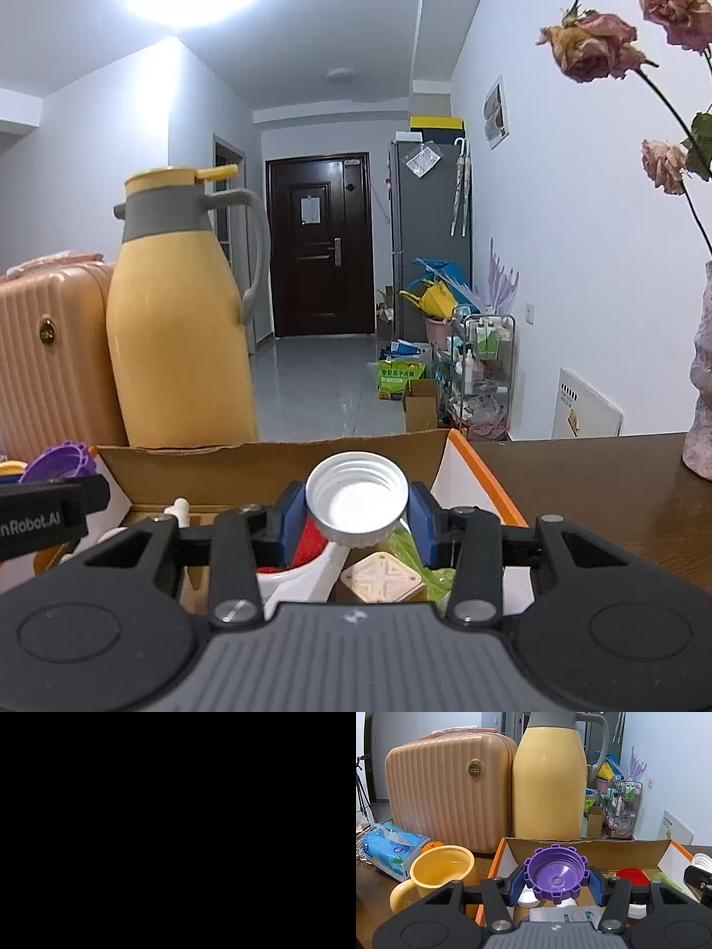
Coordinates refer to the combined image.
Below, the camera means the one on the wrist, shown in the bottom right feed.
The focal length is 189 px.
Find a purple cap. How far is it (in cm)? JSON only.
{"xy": [556, 876], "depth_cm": 15.2}
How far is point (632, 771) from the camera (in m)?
2.120
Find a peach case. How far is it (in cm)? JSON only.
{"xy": [449, 792], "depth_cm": 30.2}
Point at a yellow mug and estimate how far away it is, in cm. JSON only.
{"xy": [439, 877], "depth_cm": 24.3}
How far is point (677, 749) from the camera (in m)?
1.121
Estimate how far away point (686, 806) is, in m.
1.029
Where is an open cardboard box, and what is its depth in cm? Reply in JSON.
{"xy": [586, 848], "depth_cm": 32.6}
